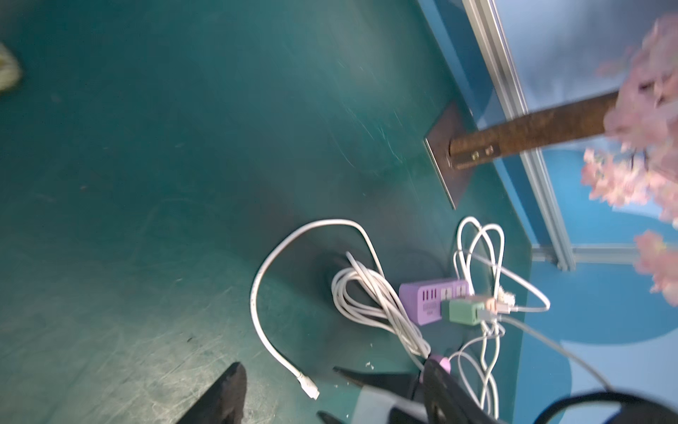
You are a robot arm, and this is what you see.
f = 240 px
> Vertically, in the tool's frame, how far is it from the tool tip's line to the metal plate @ column 448, row 128?
4.8 centimeters up.
> How deep is the purple power strip @ column 422, row 295 relative to the fingertips, in the gripper's pointing direction?
18.6 centimeters.
> Would a 89 centimeters advance of the TCP along its approach vector fall short of the metal plate @ column 448, row 128?
No.
> What left-right shift would put the TCP in line with the metal plate @ column 448, row 128?
20.7 centimeters to the right.
> Give the horizontal offset in the image from the fingertips to the purple power strip @ column 422, row 295.
11.9 centimeters to the right.
